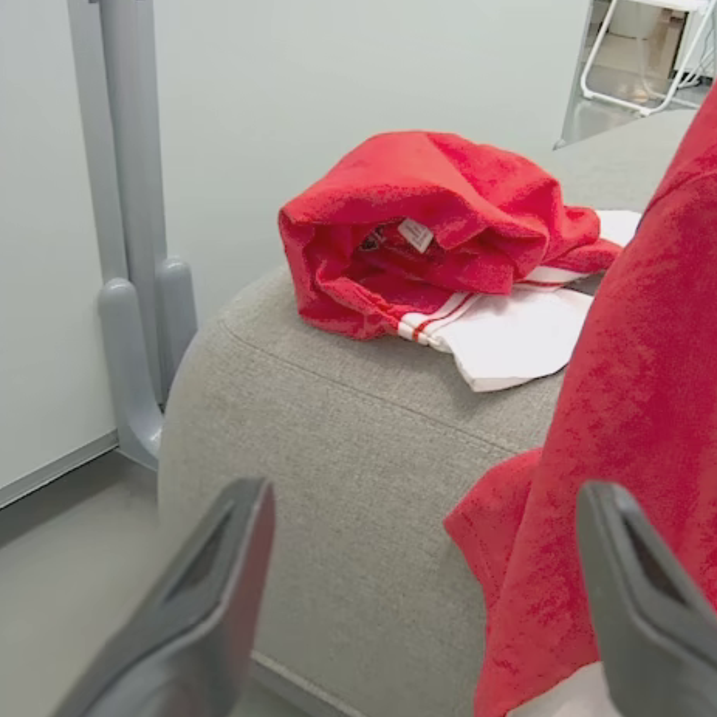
<question>Would turning the camera right reduce the error in centring the red cloth at (474, 203)?</question>
<answer>Yes</answer>
<question>Stitching this image onto the right end of a panorama, would the red cloth at (474, 203) sit nearer the stitch line than the far edge?</question>
<answer>No</answer>
